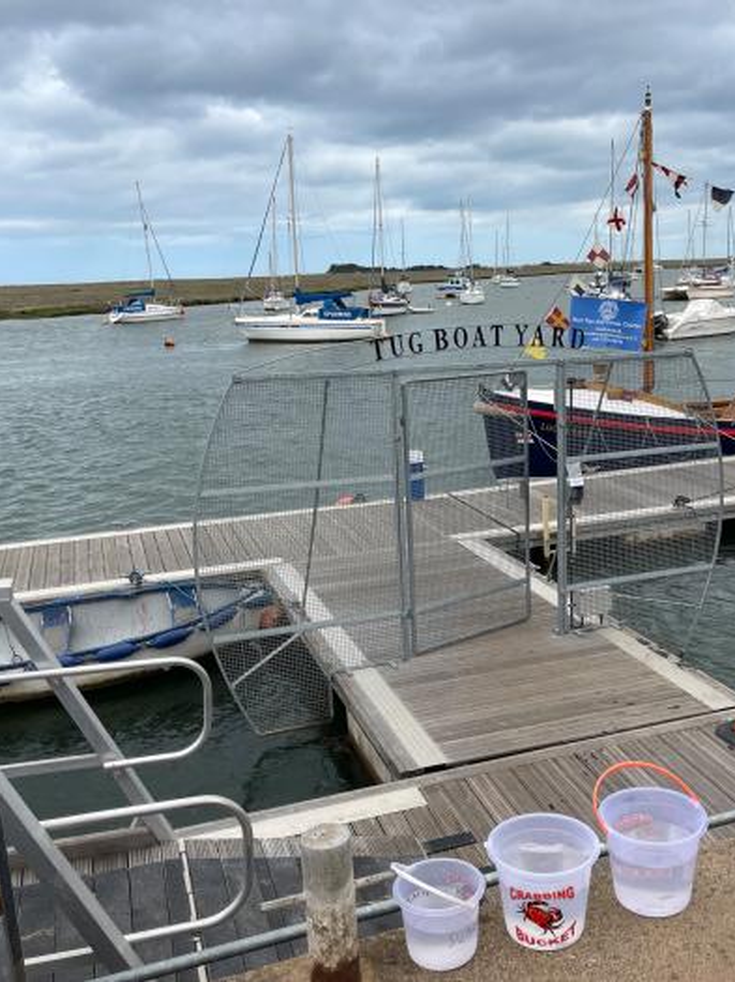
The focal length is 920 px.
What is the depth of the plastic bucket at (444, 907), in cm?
284.8
